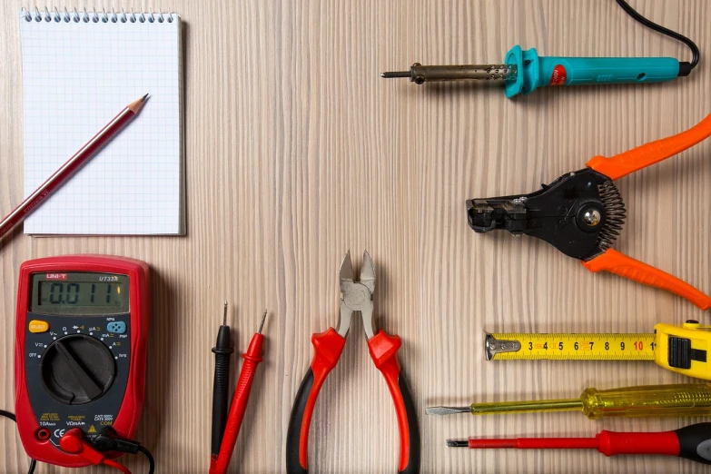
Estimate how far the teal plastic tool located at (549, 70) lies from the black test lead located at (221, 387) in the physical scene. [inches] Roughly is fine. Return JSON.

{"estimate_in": 12}

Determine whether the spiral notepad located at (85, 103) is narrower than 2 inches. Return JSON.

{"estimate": false}

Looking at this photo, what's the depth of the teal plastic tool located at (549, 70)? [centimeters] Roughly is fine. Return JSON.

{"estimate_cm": 39}

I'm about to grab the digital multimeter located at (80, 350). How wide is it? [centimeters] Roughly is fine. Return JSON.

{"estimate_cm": 8}

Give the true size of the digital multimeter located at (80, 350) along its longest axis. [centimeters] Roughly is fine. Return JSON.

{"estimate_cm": 13}

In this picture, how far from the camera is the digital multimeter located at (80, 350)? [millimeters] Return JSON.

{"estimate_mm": 383}

